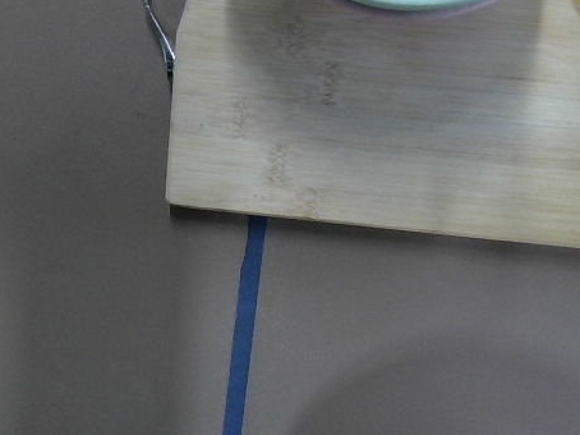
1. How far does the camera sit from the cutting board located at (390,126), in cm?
27
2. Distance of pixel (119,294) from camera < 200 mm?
no
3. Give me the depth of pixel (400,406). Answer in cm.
30
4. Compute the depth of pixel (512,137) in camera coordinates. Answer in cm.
27
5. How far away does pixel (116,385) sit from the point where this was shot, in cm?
30
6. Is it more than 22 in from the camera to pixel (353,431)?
no
